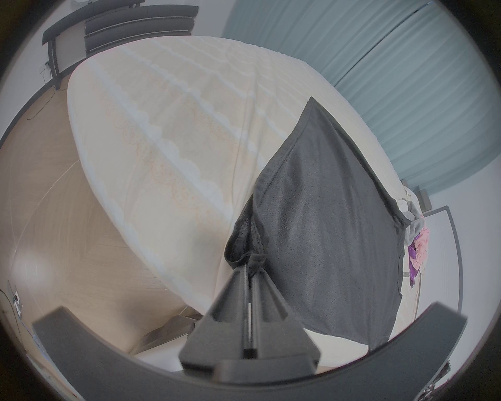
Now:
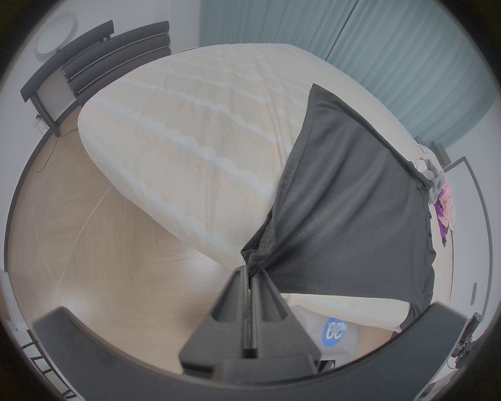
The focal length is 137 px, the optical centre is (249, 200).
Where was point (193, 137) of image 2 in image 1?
[148, 112]
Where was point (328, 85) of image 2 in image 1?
[326, 105]
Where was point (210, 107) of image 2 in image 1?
[182, 87]
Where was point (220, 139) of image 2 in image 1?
[175, 120]
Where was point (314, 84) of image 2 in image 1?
[311, 99]
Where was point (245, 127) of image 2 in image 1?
[209, 115]
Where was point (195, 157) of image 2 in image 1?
[139, 134]
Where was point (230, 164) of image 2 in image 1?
[173, 150]
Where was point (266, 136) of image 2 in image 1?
[231, 129]
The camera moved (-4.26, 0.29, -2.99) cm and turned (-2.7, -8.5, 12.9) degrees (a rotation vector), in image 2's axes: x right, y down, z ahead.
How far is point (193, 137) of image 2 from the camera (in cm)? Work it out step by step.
Match in image 1: (148, 112)
Lens distortion: too large to triangulate
Depth by eye ≈ 15.4 cm
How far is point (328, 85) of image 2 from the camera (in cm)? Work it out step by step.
Match in image 1: (326, 105)
Lens distortion: too large to triangulate
Depth by eye ≈ 35.0 cm
